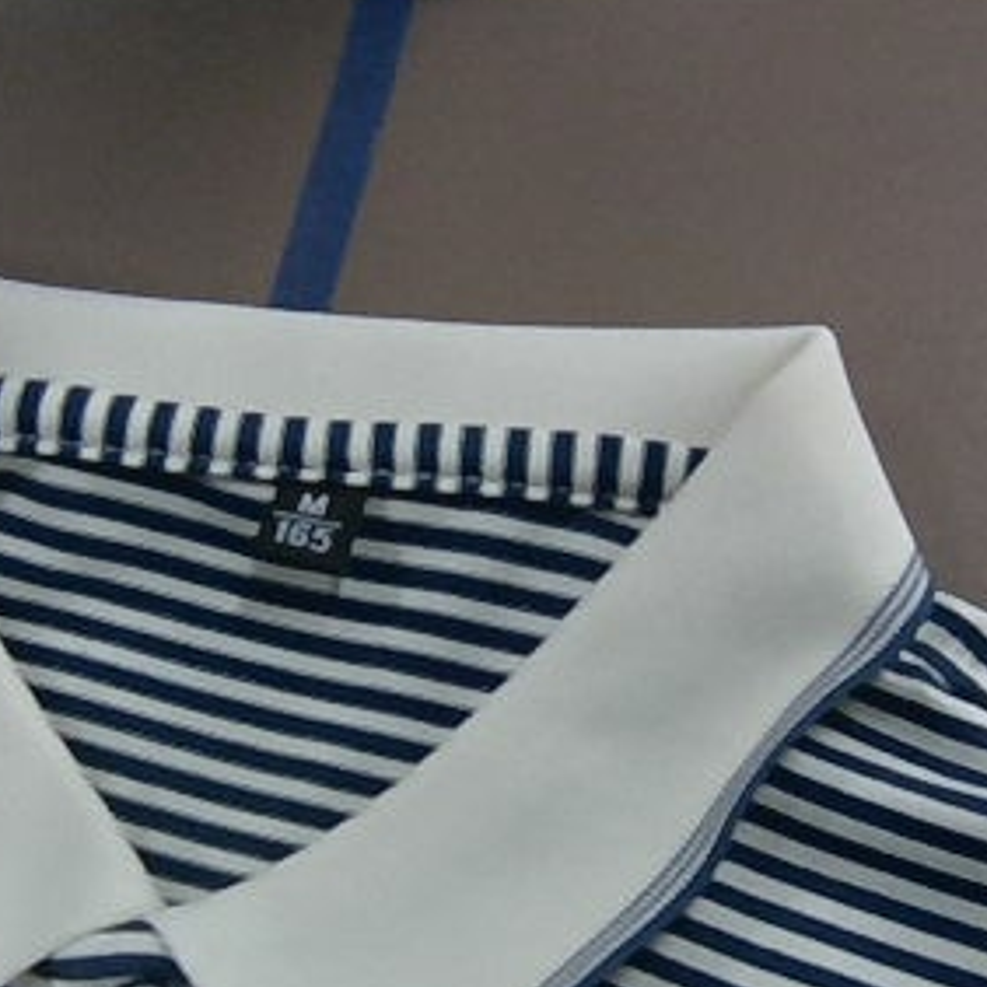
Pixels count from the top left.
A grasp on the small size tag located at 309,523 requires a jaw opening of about 14 mm.
